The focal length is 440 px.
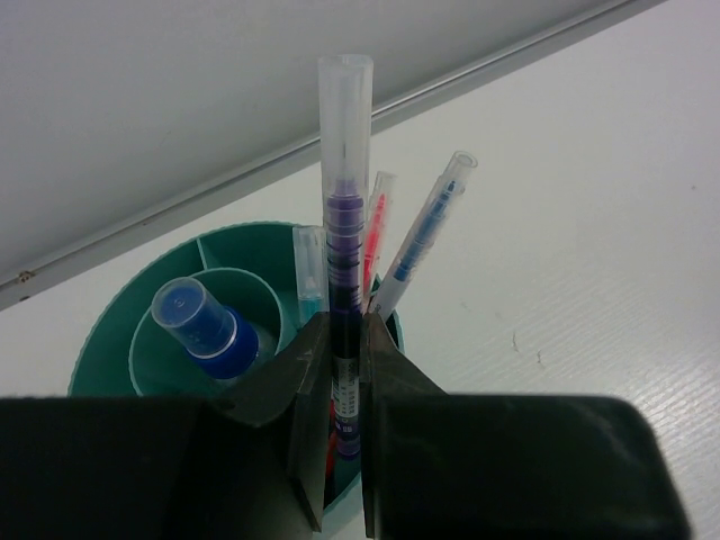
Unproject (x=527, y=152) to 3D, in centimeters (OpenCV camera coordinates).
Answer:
(13.0, -9.8, 34.8)

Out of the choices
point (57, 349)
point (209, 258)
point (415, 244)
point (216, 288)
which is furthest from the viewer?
point (57, 349)

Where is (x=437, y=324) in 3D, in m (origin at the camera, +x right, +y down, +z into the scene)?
(0.048, 0.031, 0.284)

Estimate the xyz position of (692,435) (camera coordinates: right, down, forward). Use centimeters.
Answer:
(17.3, 8.4, 22.9)

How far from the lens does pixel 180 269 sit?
22.6cm

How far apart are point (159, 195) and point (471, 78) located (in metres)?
0.32

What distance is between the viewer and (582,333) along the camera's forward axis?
26.6cm

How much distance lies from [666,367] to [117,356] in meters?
0.29

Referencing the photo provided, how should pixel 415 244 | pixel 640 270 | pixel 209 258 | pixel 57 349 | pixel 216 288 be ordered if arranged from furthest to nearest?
pixel 57 349
pixel 640 270
pixel 209 258
pixel 216 288
pixel 415 244

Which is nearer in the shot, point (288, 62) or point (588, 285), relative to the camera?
point (588, 285)

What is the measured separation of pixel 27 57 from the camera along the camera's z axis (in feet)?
0.97

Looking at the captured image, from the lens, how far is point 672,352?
252 mm

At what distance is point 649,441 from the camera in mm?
33

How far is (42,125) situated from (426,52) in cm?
34.1

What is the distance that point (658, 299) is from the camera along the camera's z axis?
269 millimetres

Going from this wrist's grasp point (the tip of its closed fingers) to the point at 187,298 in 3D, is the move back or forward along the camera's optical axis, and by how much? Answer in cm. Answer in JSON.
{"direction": "back", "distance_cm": 1.8}

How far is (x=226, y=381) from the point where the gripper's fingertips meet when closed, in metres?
0.05

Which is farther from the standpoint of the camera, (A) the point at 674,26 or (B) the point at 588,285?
(A) the point at 674,26

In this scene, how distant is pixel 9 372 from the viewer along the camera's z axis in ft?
1.03

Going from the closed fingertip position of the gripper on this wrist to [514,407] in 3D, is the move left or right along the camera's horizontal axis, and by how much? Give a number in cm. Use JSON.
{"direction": "right", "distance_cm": 1.8}

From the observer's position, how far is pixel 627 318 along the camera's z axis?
26.6cm

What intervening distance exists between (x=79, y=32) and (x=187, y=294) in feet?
0.91

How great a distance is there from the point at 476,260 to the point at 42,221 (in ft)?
1.21

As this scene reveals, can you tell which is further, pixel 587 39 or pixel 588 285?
pixel 587 39

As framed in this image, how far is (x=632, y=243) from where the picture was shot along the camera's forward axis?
292 mm

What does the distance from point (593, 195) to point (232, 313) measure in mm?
279

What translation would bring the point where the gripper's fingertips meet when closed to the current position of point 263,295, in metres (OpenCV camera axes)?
(-0.035, -0.008, 0.032)
